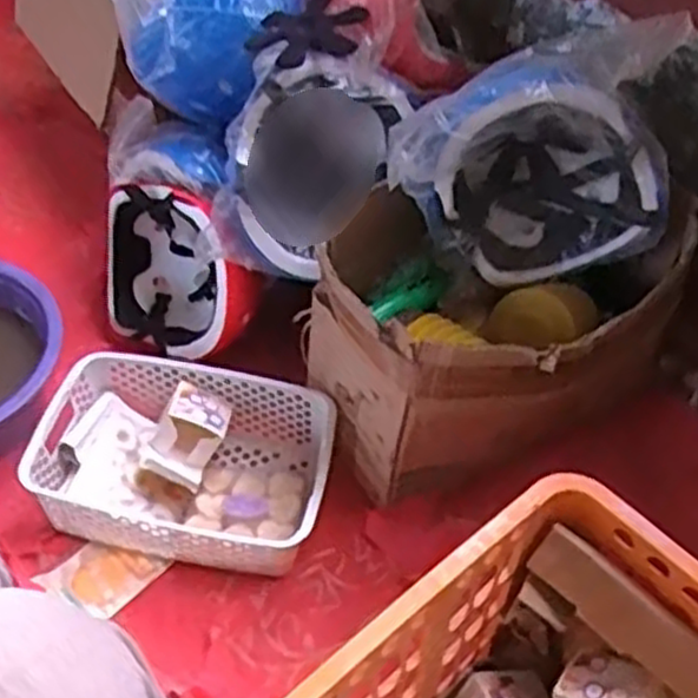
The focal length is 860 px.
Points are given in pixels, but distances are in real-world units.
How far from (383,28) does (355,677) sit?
626 millimetres

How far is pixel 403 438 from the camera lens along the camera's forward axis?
834 millimetres

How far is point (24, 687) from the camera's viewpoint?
0.342 metres

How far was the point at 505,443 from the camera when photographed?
0.923 meters

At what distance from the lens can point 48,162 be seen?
1.333 m

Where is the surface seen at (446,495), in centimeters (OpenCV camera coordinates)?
(10.4, 15.7, 92.8)

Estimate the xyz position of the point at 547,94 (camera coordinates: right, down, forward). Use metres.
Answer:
(0.170, -0.217, 0.736)

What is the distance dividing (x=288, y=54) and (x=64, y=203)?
0.545 m

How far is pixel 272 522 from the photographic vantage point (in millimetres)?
887

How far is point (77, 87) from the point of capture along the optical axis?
139.2 centimetres

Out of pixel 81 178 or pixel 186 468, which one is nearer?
pixel 186 468

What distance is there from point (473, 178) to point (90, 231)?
0.593 m

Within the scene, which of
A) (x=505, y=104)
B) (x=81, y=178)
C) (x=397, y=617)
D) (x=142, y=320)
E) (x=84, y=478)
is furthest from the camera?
(x=81, y=178)

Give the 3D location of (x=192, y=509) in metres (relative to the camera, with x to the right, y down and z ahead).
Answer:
(-0.164, 0.169, 0.907)

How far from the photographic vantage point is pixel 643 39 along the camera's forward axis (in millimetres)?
750

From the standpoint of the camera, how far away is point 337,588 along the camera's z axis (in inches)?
34.99

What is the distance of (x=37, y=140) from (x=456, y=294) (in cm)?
81.9

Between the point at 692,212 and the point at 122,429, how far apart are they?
0.644 m

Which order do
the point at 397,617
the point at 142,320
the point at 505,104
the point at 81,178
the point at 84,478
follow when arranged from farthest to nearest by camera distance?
1. the point at 81,178
2. the point at 142,320
3. the point at 84,478
4. the point at 505,104
5. the point at 397,617

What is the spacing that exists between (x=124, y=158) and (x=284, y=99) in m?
0.230

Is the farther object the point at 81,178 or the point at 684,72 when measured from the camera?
the point at 81,178

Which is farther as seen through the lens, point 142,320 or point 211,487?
point 142,320

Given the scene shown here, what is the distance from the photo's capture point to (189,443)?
92.6cm
